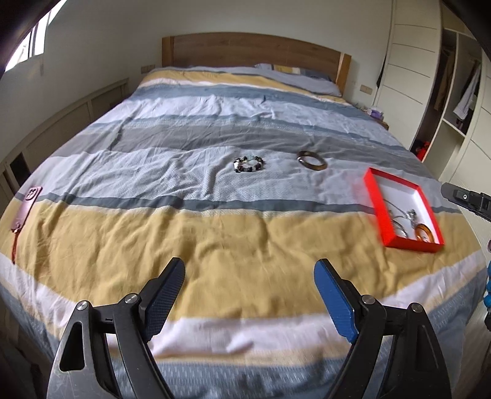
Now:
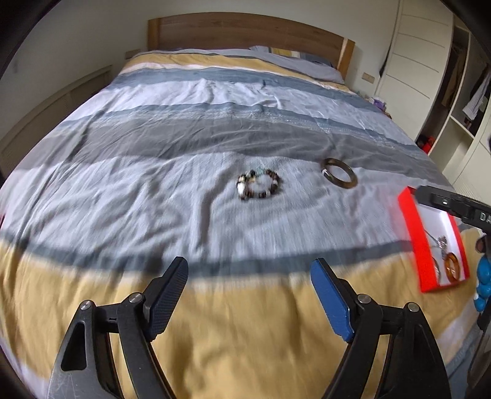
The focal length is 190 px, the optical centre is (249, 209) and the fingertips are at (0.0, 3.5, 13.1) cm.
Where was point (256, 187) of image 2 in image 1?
[246, 166]
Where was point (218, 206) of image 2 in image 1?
[221, 175]
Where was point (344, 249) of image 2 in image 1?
[304, 200]
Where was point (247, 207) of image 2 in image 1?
[239, 175]
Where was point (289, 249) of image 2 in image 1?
[264, 198]
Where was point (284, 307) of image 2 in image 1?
[257, 226]
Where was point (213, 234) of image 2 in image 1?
[216, 188]
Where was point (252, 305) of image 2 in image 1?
[236, 223]
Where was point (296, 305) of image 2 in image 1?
[266, 227]
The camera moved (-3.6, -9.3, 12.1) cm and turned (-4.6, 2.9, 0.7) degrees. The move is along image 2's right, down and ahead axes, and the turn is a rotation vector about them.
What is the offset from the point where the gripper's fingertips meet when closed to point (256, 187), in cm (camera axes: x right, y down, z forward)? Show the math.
Same point in image 1: (246, 166)
Lens distortion: too large to triangulate
Depth ~ 26.4 cm
Right of the camera = (x - centre x) * depth / focal length = (256 - 249) * 26.4 / 190 = 1.0 cm
Down from the camera = (y - centre y) * depth / focal length = (187 - 209) * 26.4 / 190 = -3.1 cm
From the fingertips = (right, down, depth) - fingertips = (1.0, -3.1, 26.4) - (0.0, 3.5, 13.1) = (1.0, -6.6, 13.3) cm
Is that point where the fingertips would close? no
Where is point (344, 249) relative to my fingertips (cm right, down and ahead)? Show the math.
Same point in image 1: (304, 200)
Lens distortion: too large to triangulate
Depth ~ 21.8 cm
Right of the camera ~ 12.3 cm
Down from the camera ~ 5.1 cm
From the fingertips = (right, down, depth) - fingertips = (12.3, 5.1, 21.8) - (0.0, 3.5, 13.1) = (12.3, 1.6, 8.7) cm
Is that point where the fingertips would close? no
